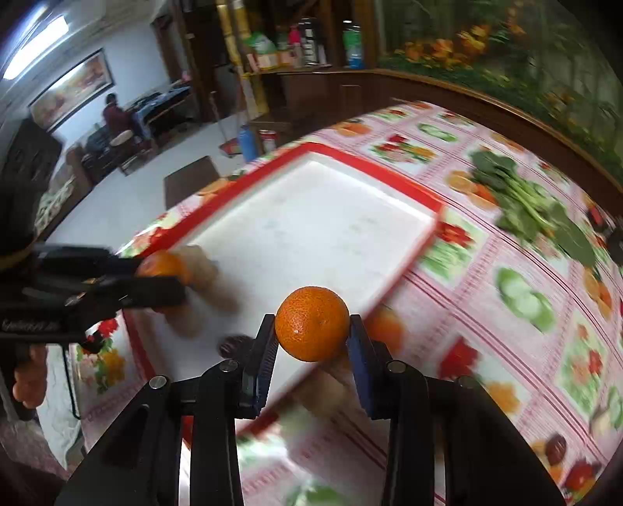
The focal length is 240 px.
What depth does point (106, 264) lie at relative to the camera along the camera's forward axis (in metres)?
0.119

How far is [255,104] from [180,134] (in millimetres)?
2069

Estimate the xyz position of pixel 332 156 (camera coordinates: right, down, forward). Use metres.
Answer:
(0.029, -0.132, 0.285)

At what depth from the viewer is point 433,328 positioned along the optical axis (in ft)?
0.534

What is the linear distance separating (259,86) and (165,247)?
196.4cm

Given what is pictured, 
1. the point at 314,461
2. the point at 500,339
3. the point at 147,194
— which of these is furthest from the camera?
the point at 147,194

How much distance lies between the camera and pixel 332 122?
1296mm

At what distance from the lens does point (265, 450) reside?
0.408 feet

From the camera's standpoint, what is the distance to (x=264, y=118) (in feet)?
4.385

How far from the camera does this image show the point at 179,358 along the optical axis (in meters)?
0.169

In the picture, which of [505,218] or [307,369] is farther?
[505,218]

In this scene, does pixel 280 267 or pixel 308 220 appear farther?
pixel 308 220

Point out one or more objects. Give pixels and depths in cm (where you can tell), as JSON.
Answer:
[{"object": "dark fruit", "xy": [232, 345]}, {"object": "patterned tablecloth", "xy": [506, 350], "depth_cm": 13.5}]

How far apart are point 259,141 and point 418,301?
158.5 cm

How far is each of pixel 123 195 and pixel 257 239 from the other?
9.559ft

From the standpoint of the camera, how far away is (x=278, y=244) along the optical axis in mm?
231

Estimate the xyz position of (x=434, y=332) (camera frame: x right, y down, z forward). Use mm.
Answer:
(96, 56, 160)

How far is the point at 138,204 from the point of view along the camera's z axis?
1870mm
